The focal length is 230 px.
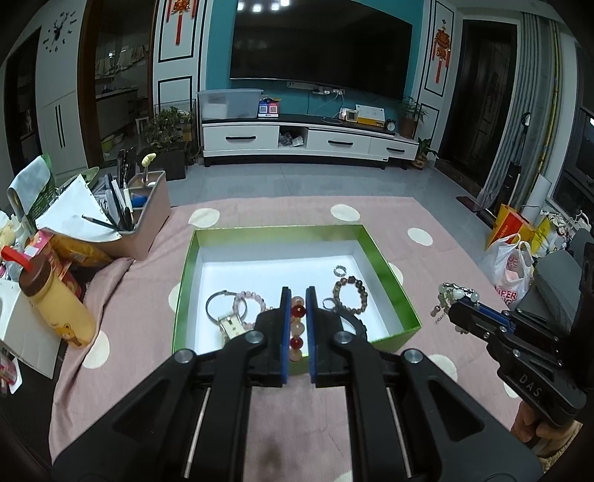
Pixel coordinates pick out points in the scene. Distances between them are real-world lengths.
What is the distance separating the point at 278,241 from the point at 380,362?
309 mm

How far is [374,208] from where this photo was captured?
0.573 meters

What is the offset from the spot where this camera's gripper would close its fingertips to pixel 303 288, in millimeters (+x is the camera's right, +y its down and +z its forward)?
(11, 49, 221)

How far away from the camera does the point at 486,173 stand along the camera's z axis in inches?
77.50

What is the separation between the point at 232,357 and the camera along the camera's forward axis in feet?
0.222

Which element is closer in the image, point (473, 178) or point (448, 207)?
point (448, 207)

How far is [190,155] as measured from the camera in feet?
5.485

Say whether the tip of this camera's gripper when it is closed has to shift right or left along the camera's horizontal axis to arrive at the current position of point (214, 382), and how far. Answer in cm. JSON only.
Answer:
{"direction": "left", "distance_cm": 2.5}

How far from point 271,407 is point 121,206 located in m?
0.402

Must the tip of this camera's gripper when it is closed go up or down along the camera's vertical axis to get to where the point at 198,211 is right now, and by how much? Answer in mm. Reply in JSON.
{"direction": "up", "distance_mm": 87}

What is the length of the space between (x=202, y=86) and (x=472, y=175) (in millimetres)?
3052

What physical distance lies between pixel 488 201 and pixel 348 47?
200.5 cm

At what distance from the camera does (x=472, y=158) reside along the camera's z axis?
2134 mm

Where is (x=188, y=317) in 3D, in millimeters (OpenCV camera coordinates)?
(-133, 101, 244)

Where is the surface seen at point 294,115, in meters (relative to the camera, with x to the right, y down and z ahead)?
(-0.019, -1.069, 1.843)

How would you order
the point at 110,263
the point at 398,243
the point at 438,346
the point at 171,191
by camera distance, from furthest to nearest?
the point at 171,191, the point at 398,243, the point at 110,263, the point at 438,346

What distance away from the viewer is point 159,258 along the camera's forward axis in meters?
0.361

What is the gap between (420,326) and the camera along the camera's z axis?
0.224m

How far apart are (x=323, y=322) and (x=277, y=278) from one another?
27.6 centimetres

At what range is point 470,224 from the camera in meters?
1.499

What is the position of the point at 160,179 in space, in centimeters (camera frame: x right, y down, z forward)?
(-27.8, -11.4, 39.6)

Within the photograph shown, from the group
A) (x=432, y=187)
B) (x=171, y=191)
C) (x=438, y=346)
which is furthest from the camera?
(x=432, y=187)

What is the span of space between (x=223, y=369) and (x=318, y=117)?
215.8cm

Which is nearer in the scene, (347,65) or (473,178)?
(347,65)

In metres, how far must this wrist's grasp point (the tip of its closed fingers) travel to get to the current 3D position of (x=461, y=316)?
0.130

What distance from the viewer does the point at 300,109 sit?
1874 mm

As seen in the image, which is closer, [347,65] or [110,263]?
[110,263]
